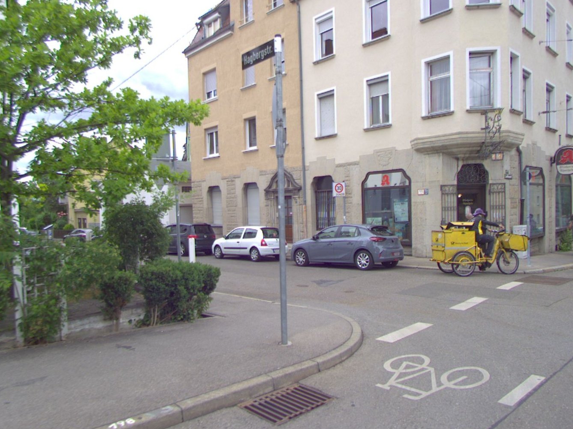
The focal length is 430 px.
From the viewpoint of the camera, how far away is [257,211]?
22883 mm

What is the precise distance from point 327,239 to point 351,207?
4.22 metres

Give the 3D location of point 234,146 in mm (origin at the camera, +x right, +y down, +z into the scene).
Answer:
(-2871, -3597, 23294)

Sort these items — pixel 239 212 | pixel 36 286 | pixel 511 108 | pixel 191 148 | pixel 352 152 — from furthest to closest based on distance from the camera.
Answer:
pixel 191 148, pixel 239 212, pixel 352 152, pixel 511 108, pixel 36 286

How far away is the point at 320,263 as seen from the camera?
15.7m

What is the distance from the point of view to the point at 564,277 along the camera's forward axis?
456 inches

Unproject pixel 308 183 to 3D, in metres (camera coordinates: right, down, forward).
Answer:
(0.98, -1.37, 19.76)

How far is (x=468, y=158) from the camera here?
1545 centimetres

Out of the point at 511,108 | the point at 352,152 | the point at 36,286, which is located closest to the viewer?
the point at 36,286

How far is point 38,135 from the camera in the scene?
6.74 m

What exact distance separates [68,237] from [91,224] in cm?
344

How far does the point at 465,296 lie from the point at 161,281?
5989 mm

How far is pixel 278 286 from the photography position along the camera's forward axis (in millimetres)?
10456

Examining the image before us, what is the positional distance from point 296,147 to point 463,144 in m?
7.66

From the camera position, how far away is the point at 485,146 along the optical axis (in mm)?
14914

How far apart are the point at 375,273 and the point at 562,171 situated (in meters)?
13.2

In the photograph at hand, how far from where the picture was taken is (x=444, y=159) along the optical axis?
50.8ft

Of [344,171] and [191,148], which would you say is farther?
[191,148]

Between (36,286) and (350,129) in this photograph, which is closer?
(36,286)

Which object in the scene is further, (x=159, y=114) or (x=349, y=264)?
(x=349, y=264)

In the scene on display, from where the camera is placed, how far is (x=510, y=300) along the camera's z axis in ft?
27.3

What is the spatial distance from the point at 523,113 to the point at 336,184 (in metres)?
7.25

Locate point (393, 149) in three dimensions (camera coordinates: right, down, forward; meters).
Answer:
(4.06, -2.38, 16.74)
